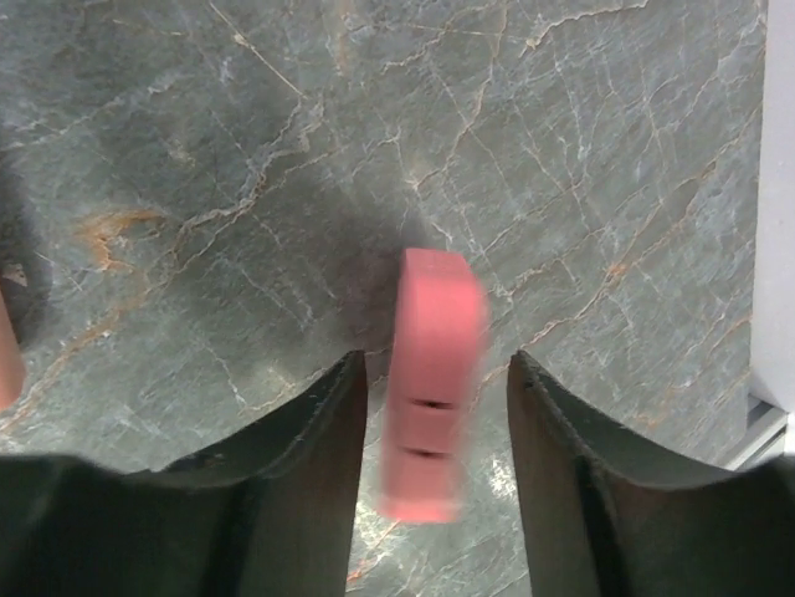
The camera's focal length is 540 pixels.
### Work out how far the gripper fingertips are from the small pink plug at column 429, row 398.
0.015 metres.

